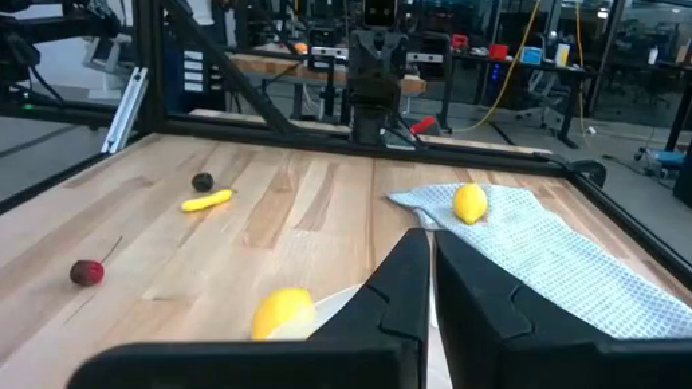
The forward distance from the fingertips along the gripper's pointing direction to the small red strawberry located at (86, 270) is 0.20 metres.
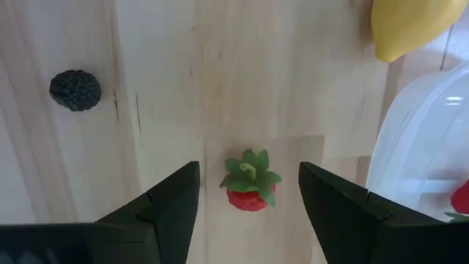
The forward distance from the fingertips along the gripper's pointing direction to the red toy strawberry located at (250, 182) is 0.03 metres.
